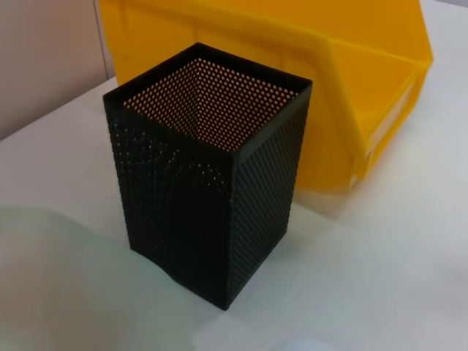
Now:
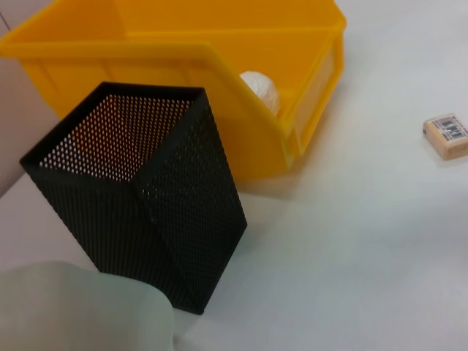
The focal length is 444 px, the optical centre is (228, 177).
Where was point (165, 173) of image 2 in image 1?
[257, 156]
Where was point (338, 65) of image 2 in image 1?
[412, 101]
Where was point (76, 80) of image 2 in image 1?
[155, 33]
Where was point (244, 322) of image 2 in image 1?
[270, 331]
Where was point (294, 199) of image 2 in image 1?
[338, 221]
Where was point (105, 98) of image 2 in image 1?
[194, 60]
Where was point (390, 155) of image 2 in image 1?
[442, 205]
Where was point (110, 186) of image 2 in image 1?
[204, 152]
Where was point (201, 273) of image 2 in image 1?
[241, 268]
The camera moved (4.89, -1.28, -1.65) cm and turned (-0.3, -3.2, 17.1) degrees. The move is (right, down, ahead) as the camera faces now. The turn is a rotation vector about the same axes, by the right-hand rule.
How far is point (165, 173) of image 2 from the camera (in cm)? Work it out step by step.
Same point in image 1: (257, 156)
Lens distortion: small
With the camera's turn undone = (257, 156) rotated by (0.3, 3.2, -17.1) degrees = (274, 142)
Disparity in x = 274 - 165 = 109 px
Pixels from centre = 274 - 228 = 46 px
Depth = (focal length * move right - pixels from centre * move ahead) / disparity = (444 * 4.89 - 46 * (-1.65)) / 109 = (2171.16 - (-75.9)) / 109 = 2247.06 / 109 = 20.6 cm
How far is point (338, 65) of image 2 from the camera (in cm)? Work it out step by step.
Same point in image 1: (412, 101)
Lens distortion: small
With the camera's turn undone = (412, 101) rotated by (0.3, 3.2, -17.1) degrees = (410, 41)
Disparity in x = 410 - 338 = 72 px
Pixels from centre = 410 - 228 = 182 px
Depth = (focal length * move right - pixels from centre * move ahead) / disparity = (444 * 4.89 - 182 * (-1.65)) / 72 = (2171.16 - (-300.3)) / 72 = 2471.46 / 72 = 34.3 cm
